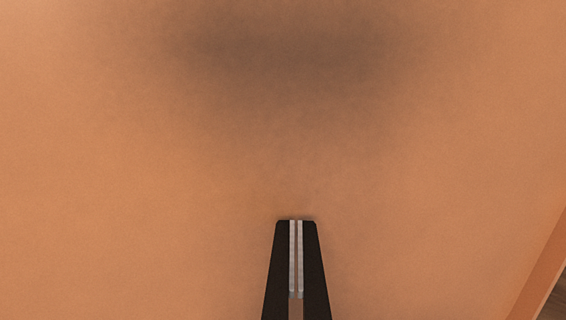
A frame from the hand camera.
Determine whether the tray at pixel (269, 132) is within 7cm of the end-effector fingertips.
Yes

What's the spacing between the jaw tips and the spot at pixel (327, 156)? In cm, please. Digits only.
2.5

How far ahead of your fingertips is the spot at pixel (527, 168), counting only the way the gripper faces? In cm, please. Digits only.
3.5

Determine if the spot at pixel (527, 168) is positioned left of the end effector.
No

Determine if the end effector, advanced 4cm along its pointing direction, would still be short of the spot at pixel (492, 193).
No

